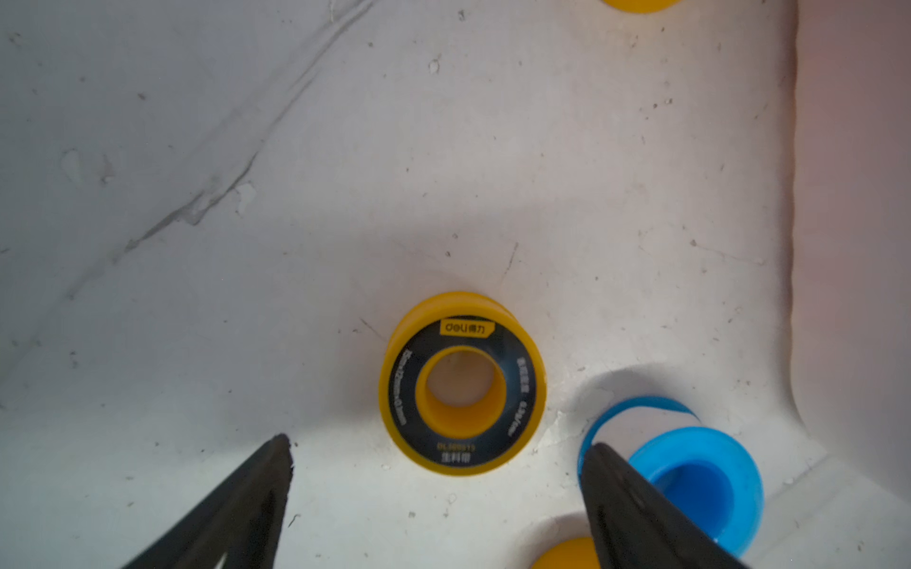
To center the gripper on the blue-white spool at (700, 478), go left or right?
right
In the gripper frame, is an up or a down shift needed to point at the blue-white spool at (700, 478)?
down
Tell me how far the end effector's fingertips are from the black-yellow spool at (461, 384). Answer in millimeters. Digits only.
29
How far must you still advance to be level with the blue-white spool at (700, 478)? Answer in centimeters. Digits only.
1.2
